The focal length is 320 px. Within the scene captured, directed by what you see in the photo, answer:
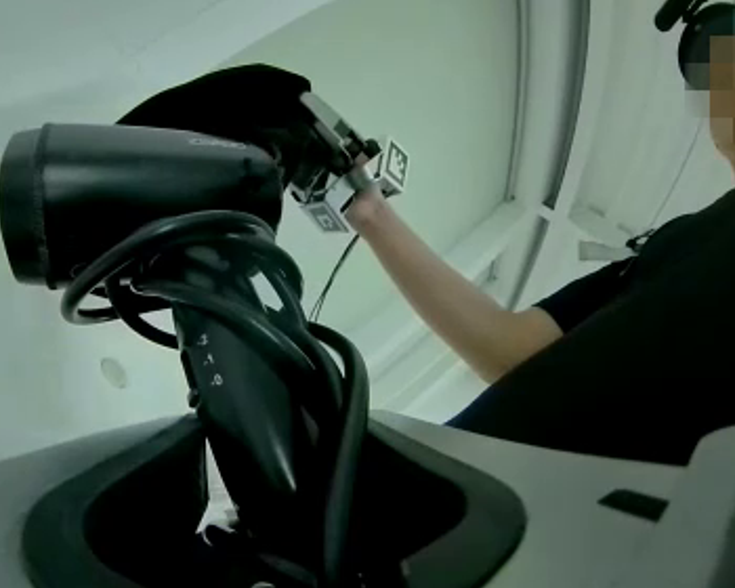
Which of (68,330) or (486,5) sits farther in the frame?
(486,5)

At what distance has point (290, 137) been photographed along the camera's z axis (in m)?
0.347

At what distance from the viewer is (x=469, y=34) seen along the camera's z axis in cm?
101.9

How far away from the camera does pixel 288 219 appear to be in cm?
95.8

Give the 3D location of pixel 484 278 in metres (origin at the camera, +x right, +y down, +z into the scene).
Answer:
(1.058, -0.130, 2.968)

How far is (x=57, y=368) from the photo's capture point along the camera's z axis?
36.1cm

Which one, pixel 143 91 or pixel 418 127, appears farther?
pixel 418 127

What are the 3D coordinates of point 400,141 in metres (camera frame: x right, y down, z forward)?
(0.139, -0.544, 1.106)

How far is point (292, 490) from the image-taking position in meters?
0.089

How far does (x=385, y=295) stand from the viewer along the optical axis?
5.920 ft

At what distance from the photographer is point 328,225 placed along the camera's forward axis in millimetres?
449

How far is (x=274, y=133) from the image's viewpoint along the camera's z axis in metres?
0.326

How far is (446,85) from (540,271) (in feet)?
6.529

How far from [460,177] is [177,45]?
1460 mm

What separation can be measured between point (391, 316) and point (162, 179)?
5.925 feet

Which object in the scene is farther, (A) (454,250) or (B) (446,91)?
(A) (454,250)

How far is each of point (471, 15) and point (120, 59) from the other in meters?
1.231
